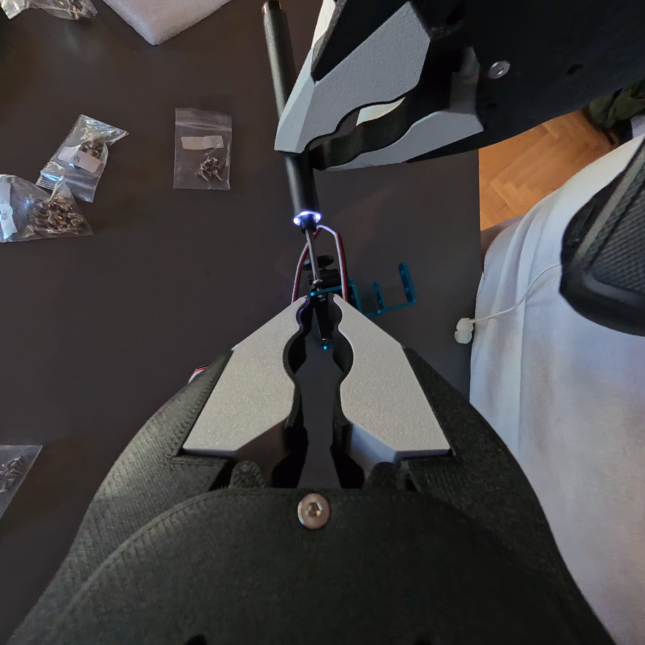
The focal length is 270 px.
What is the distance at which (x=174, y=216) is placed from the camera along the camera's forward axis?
0.649 ft

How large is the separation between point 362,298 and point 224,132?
170 millimetres

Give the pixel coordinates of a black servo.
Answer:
(323, 314)

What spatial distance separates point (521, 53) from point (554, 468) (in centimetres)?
18.5

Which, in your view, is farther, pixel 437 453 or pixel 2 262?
pixel 2 262

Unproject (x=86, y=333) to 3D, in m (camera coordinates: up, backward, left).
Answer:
(-0.007, -0.176, 0.153)

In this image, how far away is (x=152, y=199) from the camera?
197 mm

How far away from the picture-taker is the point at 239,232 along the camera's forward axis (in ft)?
0.670

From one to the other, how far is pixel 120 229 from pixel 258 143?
12.3cm

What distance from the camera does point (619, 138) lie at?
72.57 inches

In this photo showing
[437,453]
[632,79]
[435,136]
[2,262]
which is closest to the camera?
[437,453]

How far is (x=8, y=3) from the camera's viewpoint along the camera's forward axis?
180mm

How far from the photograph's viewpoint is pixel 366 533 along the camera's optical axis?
0.155ft

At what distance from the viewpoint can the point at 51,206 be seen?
0.580 feet

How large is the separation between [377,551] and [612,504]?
0.157 meters

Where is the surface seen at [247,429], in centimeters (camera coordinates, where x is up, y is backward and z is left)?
(-2.7, -6.9, 1.9)

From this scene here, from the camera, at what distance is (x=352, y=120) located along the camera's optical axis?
0.764 ft

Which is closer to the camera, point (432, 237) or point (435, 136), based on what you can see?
point (435, 136)
